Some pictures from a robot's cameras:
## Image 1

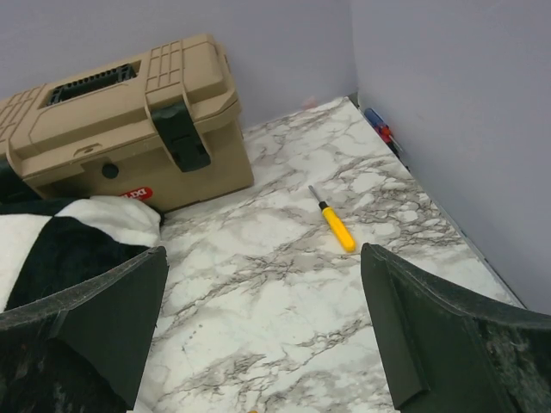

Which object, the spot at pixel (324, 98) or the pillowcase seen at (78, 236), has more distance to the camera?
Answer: spot at pixel (324, 98)
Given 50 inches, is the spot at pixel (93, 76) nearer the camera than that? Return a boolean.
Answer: True
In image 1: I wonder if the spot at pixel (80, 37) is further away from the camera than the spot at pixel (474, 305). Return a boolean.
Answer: True
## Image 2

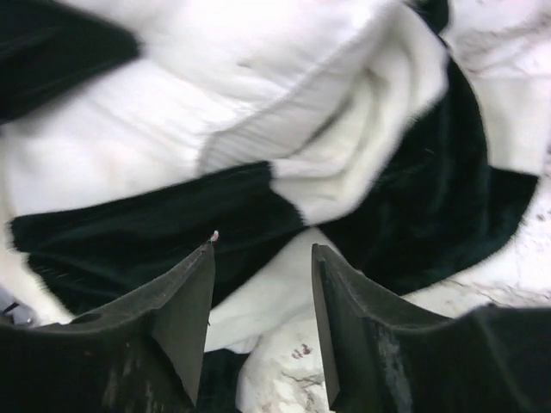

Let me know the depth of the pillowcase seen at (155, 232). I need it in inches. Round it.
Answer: 8
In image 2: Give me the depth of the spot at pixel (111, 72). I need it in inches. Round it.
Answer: 7
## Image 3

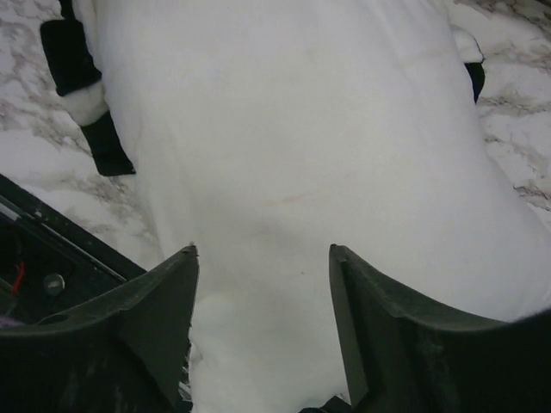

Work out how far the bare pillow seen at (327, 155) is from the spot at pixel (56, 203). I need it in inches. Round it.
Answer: 16
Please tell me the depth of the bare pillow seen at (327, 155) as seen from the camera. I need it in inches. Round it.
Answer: 8
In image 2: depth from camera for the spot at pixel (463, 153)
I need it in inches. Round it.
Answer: 8
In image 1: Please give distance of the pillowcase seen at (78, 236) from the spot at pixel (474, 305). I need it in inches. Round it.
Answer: 18
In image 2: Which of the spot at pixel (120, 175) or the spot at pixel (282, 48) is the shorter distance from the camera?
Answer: spot at pixel (282, 48)
